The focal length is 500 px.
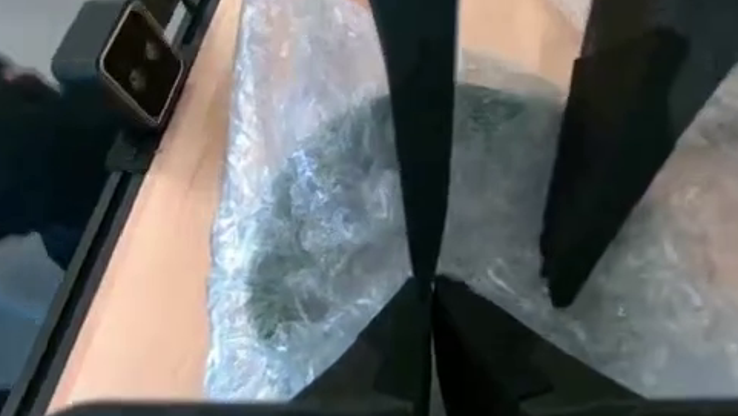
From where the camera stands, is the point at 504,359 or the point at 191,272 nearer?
the point at 504,359

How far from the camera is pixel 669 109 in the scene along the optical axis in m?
0.087

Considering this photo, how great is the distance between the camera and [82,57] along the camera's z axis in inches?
8.37

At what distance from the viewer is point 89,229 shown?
0.784 feet

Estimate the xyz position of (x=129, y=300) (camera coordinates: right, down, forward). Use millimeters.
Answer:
(-103, 40, 219)

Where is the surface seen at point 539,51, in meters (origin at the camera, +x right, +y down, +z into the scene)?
(0.084, -0.077, 0.240)

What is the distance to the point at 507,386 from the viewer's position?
59 millimetres

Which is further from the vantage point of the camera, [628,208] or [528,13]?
[528,13]

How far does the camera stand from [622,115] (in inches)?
3.59

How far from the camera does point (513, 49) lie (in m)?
0.243

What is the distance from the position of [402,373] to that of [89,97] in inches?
8.64

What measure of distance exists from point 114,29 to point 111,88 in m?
0.025

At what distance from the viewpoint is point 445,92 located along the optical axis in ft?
0.304

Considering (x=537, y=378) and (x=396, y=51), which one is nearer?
(x=537, y=378)

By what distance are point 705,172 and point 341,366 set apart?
20.0cm

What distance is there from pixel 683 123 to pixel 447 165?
0.143ft

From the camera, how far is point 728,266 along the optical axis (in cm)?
18.0

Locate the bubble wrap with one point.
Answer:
(315, 200)
